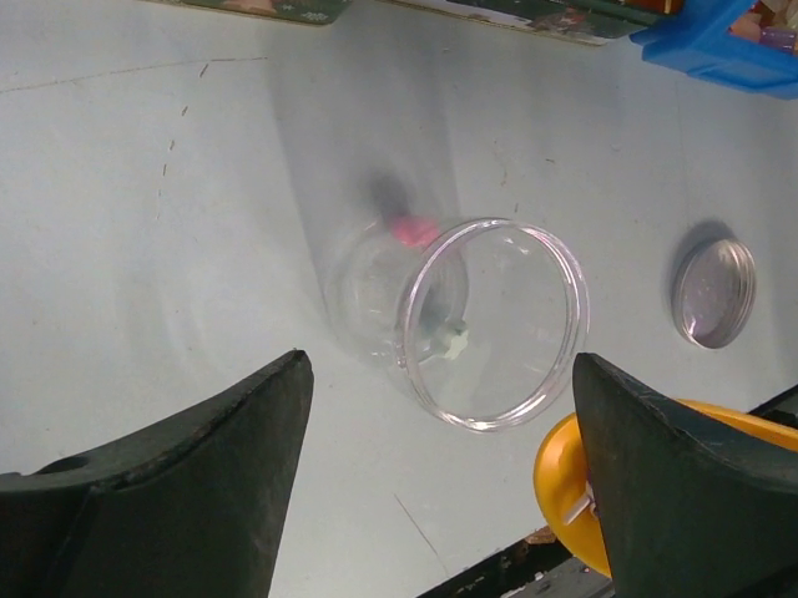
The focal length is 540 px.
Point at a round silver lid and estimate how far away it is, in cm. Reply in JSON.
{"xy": [715, 289], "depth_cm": 41.7}
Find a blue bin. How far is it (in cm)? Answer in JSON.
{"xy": [688, 44], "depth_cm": 29.3}
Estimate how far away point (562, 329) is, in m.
0.349
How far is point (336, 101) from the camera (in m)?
0.259
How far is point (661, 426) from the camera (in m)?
0.089
